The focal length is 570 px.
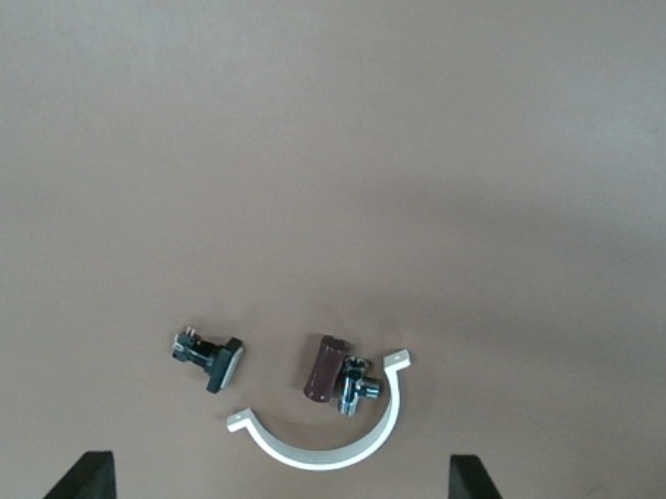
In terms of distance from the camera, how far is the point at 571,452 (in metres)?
0.603

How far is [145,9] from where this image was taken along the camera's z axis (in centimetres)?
49.2

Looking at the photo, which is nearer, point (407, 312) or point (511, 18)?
point (511, 18)

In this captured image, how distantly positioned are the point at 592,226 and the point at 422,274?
0.544 ft

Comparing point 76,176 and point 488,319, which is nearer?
point 76,176

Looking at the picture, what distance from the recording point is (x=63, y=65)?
1.650ft

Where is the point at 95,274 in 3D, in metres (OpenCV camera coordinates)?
(-0.233, 0.025, 0.551)

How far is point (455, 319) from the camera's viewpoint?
56.4cm

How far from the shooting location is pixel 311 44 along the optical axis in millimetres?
501

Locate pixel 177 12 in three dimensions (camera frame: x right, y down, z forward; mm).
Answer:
(-134, -205, 493)

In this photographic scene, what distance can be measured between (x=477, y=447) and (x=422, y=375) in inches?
4.16

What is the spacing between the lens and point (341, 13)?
495 millimetres

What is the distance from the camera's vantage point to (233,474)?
0.608 metres

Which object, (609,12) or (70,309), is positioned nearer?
(609,12)

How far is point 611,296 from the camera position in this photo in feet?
1.836

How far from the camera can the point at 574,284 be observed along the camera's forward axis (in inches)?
21.90

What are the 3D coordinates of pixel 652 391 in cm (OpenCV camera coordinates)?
(33.0, 14.7, 58.6)

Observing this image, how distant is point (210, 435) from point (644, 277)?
0.469 m

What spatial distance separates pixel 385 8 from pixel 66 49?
0.282 meters

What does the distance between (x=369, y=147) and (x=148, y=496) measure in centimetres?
44.9

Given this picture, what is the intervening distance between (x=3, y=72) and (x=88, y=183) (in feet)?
0.393
